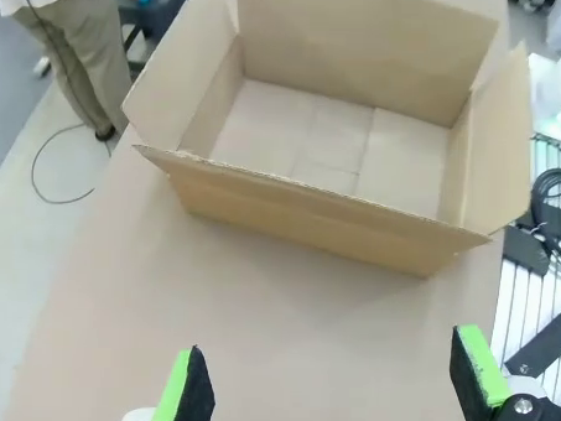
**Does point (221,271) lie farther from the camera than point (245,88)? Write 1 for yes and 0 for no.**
0

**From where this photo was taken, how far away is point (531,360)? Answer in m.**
about 0.643m

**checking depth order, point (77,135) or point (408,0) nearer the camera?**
point (408,0)

